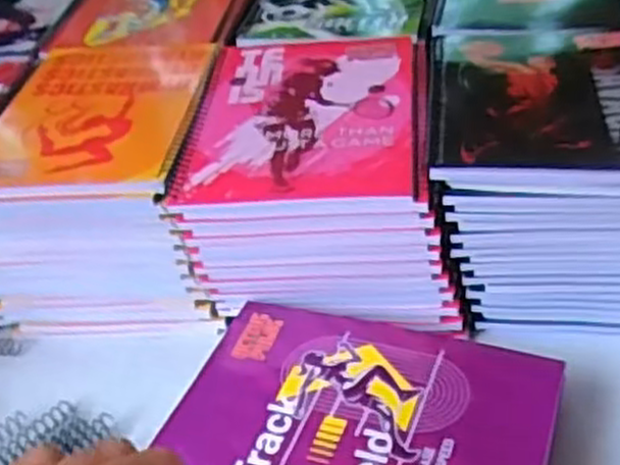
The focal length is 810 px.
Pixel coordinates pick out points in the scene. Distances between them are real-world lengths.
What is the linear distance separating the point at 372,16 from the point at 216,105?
176 mm

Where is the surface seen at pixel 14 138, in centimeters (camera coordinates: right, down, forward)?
(-20.7, -6.6, 57.0)

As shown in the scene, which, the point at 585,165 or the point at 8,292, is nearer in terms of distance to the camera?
the point at 585,165

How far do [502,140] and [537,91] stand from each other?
0.069 m

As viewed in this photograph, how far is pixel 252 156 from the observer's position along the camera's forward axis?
1.687ft

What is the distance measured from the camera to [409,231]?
1.574 feet

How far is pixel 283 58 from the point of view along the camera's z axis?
0.606 m

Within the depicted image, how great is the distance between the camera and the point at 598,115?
500 millimetres

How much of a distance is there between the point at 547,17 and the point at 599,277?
24.5 cm

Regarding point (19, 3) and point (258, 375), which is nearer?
point (258, 375)

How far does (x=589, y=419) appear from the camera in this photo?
1.512ft

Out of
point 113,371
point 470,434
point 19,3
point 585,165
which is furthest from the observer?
point 19,3

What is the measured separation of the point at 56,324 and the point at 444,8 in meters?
0.390

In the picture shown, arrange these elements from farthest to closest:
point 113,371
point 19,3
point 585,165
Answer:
point 19,3, point 113,371, point 585,165

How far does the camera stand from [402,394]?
0.442m

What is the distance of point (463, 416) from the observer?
1.388ft

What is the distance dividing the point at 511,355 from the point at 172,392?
8.22 inches

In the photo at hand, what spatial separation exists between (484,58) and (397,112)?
0.095 meters

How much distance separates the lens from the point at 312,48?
24.08 inches

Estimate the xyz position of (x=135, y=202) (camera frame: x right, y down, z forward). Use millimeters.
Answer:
(-109, -19, 508)

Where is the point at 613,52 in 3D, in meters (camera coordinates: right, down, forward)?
(0.212, -0.126, 0.569)

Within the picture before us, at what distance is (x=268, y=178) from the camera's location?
1.622 feet

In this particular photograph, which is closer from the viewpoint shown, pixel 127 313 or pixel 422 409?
pixel 422 409
